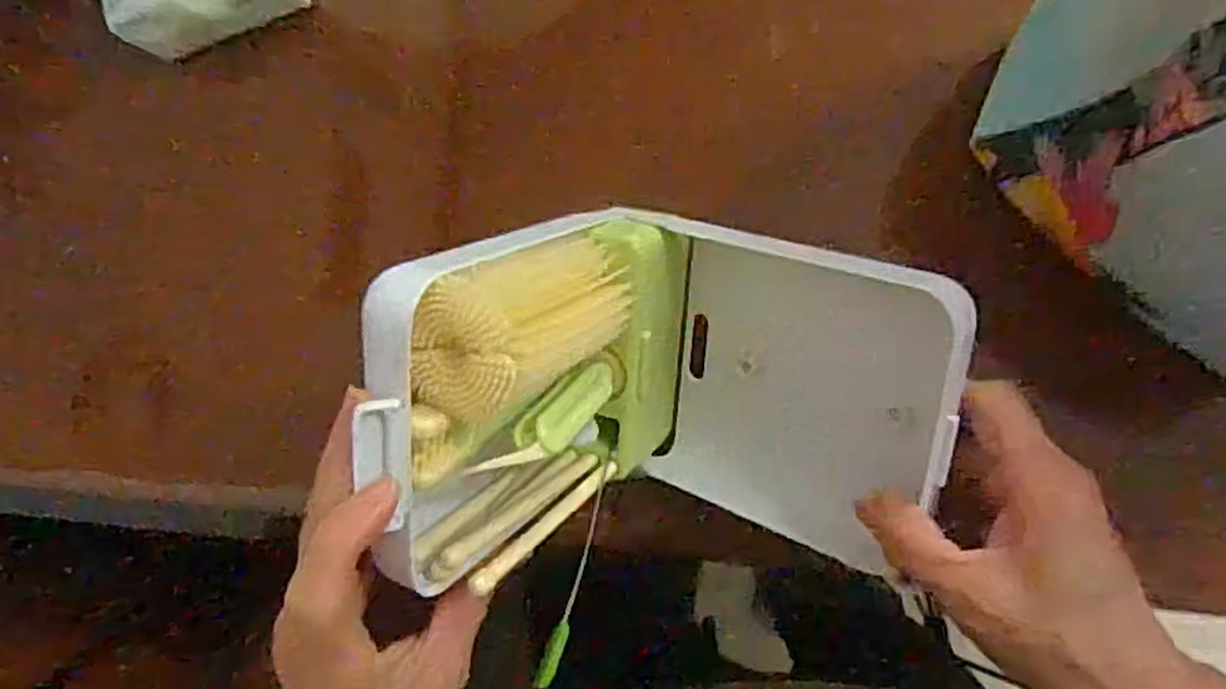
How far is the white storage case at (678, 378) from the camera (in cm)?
31.5
